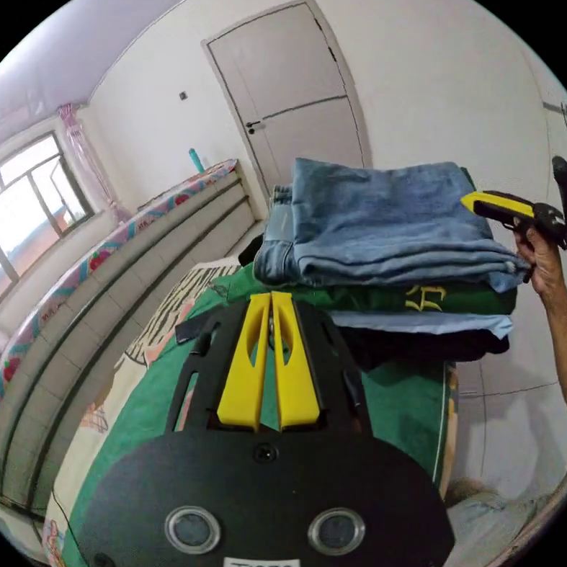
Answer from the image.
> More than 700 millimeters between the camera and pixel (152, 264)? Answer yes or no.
Yes.
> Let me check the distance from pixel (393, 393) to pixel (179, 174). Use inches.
Best guess: 115.6 inches.
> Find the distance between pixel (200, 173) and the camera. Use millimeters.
Close to 1883 millimeters.
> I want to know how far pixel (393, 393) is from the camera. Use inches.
It's 12.0 inches away.
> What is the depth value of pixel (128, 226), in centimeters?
The depth is 104.5 centimeters.
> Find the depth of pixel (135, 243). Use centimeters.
Somewhere near 110.0 centimeters.
